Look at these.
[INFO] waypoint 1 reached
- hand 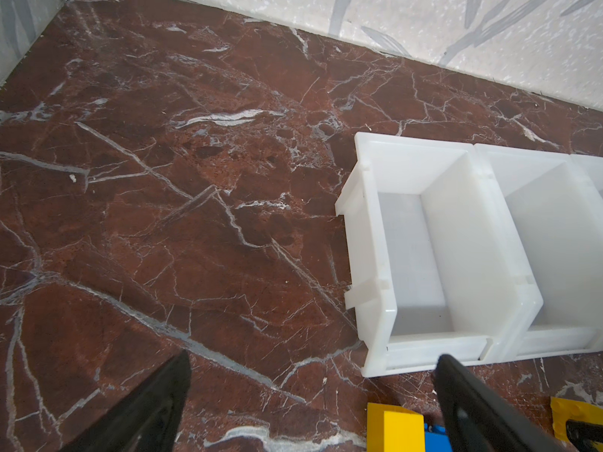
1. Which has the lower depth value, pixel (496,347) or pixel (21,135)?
pixel (496,347)
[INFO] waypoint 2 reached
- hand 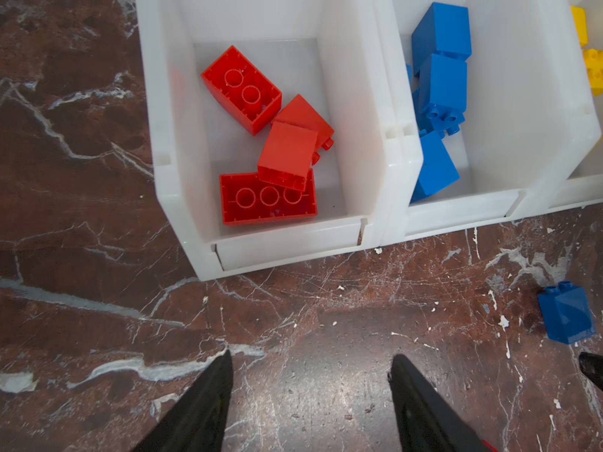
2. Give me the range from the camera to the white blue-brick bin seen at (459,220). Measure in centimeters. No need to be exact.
18 centimetres
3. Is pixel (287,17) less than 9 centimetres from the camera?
no
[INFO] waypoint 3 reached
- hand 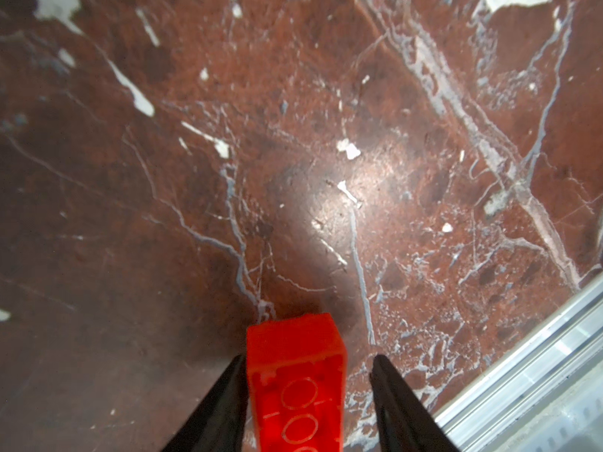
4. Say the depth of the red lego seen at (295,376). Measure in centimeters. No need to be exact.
8 centimetres
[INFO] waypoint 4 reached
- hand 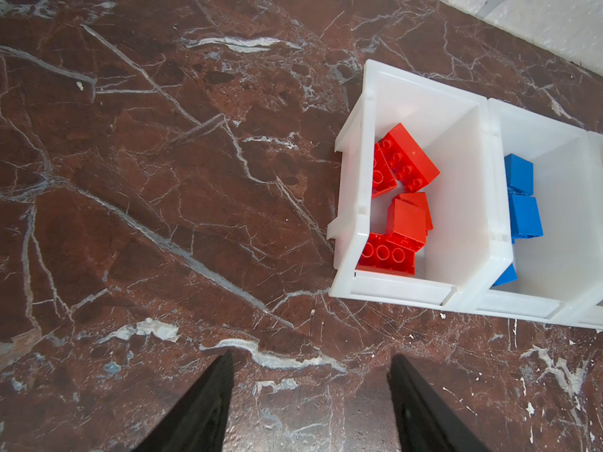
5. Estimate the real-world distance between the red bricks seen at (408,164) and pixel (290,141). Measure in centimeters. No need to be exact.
12 centimetres
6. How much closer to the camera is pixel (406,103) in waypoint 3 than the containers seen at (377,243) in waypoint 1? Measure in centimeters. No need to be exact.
9 centimetres
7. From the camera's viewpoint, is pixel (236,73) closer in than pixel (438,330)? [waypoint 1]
no
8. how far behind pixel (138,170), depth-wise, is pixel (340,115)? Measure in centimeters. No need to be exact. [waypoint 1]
8 centimetres
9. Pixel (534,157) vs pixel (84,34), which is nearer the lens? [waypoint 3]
pixel (84,34)
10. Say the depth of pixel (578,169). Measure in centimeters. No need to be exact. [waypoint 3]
11 centimetres
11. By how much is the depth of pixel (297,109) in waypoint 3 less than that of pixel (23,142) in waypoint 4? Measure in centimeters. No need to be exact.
14 centimetres
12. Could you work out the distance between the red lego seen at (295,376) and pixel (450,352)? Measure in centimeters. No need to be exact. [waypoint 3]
10 centimetres
